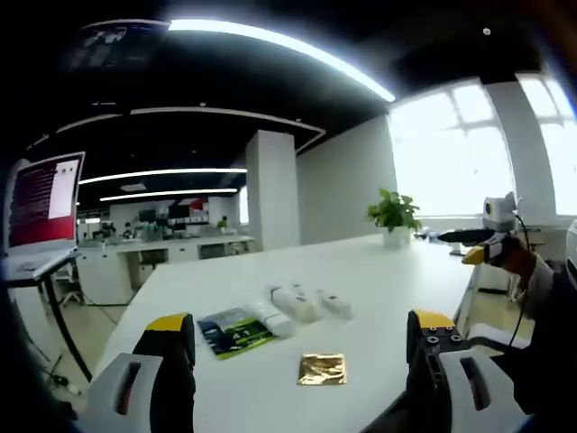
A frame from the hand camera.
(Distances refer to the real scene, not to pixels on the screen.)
The spot at pixel (308, 152) lies at a distance from the spot at pixel (423, 326) of about 14.9 feet.
Depth comparison of the spot at pixel (423, 326) and the spot at pixel (308, 152): the farther is the spot at pixel (308, 152).
Of the spot at pixel (255, 205) and the spot at pixel (327, 200), the one farther from the camera is the spot at pixel (327, 200).
From the viewpoint of this photo, the spot at pixel (334, 137) is 11.2 feet away.
The distance from the camera to the spot at pixel (323, 120) comes out to 10.0 feet.
From the viewpoint of this photo, the spot at pixel (301, 225) is 15.4 feet away.
A string stretched from the spot at pixel (327, 200) to the spot at pixel (255, 205) would measure 4.7 feet.
